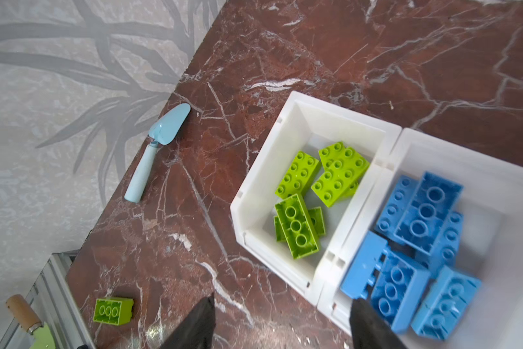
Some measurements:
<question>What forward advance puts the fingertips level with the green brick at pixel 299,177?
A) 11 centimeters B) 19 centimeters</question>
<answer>B)</answer>
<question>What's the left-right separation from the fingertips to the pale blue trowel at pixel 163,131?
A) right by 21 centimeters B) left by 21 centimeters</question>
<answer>B)</answer>
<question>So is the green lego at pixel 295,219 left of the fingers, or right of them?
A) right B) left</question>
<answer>A)</answer>
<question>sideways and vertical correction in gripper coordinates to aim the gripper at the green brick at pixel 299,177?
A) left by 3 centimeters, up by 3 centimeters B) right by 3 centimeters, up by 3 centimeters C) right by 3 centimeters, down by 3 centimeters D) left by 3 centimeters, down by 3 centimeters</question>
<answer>C)</answer>
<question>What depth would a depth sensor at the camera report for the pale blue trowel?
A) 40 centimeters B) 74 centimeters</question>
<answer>A)</answer>
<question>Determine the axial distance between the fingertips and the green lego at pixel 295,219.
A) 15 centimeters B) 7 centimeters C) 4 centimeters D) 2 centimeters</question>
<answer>A)</answer>
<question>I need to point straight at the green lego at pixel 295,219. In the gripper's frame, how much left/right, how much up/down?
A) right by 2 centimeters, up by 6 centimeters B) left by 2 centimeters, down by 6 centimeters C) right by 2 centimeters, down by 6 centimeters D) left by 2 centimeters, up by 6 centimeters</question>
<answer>C)</answer>
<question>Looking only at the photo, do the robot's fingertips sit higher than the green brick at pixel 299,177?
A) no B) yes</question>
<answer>A)</answer>
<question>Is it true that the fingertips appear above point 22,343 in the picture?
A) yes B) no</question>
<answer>A)</answer>
